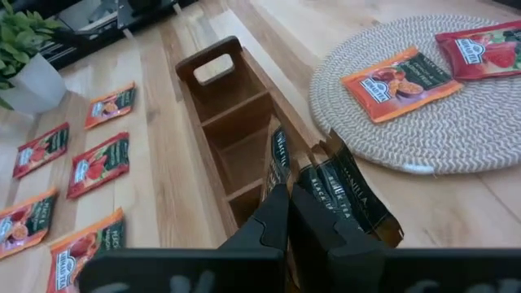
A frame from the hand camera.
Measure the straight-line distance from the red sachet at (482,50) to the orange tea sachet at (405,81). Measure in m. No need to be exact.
Approximately 0.07 meters
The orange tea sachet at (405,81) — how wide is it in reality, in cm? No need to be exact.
Approximately 8 centimeters
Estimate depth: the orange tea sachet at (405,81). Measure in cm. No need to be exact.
Approximately 23 centimeters
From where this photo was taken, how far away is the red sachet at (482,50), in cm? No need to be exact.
Approximately 22 centimeters
